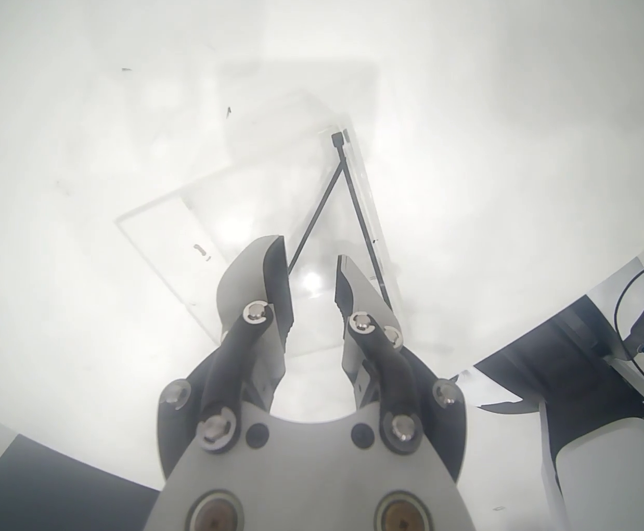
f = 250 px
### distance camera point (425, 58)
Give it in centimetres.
9.9 centimetres, roughly.

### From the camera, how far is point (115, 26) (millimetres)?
About 93 millimetres.

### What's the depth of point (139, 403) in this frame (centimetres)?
That's 24.4 centimetres.

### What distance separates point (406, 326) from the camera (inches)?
6.9 inches from the camera.

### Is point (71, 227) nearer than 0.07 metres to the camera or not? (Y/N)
N

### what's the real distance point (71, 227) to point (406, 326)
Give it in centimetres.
It's about 22.7 centimetres.

